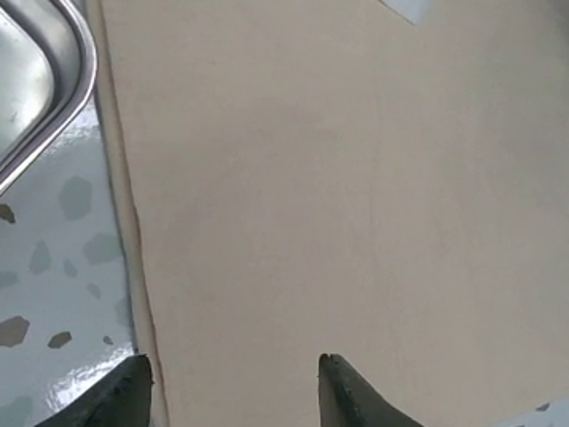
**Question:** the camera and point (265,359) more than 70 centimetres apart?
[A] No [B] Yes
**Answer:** [A]

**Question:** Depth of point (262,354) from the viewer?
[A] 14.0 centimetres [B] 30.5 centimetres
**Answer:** [B]

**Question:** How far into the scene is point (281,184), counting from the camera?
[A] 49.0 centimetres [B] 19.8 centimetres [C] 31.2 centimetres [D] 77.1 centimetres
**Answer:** [C]

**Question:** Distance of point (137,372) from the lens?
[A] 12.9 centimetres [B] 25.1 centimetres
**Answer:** [A]

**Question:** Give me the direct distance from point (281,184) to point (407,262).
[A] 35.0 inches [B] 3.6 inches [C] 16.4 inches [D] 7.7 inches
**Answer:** [B]

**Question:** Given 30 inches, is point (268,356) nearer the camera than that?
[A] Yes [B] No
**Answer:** [A]

